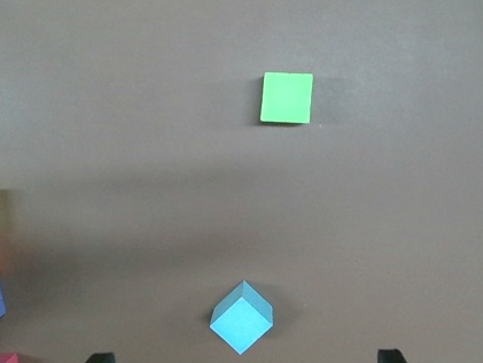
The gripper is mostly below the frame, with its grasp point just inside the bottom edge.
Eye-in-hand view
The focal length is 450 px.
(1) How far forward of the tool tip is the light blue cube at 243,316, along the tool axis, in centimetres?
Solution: 40.8 centimeters.
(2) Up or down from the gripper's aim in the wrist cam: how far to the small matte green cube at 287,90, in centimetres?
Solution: 14.1 centimeters up.
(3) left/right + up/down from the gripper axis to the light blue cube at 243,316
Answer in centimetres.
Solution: 3.0 centimeters left and 14.9 centimeters down.
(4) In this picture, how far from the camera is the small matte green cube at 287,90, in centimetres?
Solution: 53.3 centimeters.
